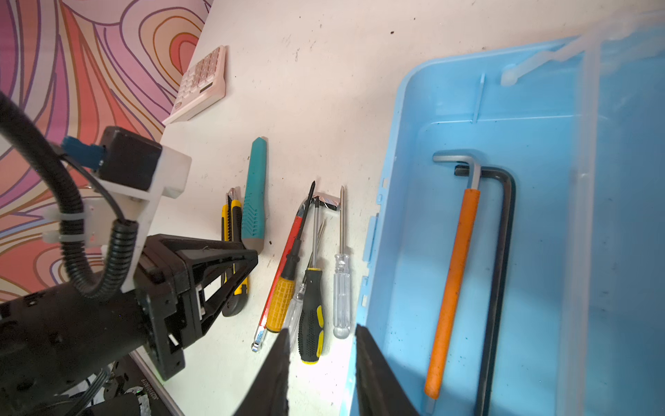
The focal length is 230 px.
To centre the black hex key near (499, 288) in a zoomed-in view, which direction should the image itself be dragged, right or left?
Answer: Left.
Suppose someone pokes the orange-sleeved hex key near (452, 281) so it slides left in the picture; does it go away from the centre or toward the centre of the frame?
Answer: Toward the centre.
